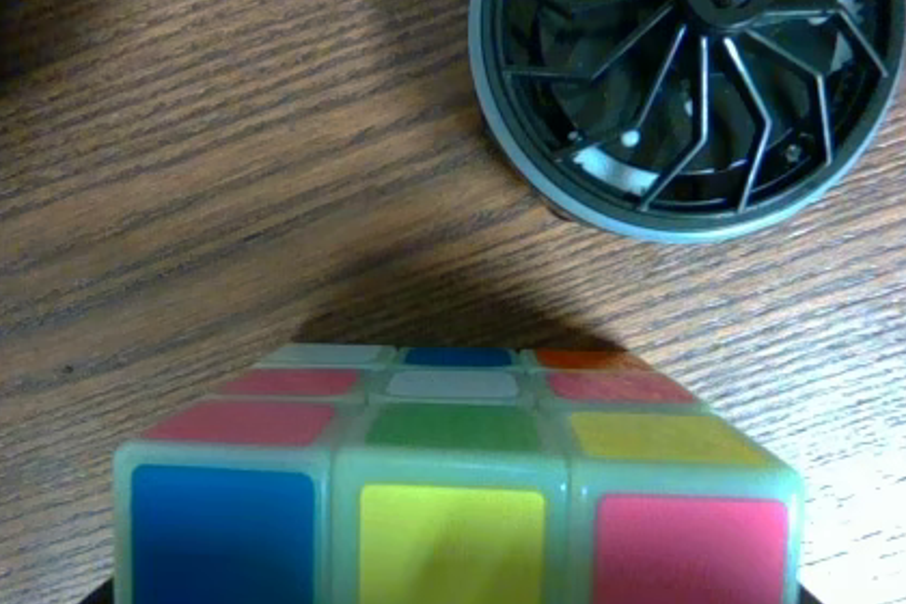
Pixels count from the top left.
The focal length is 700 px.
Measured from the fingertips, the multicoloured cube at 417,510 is 4.2 cm away.
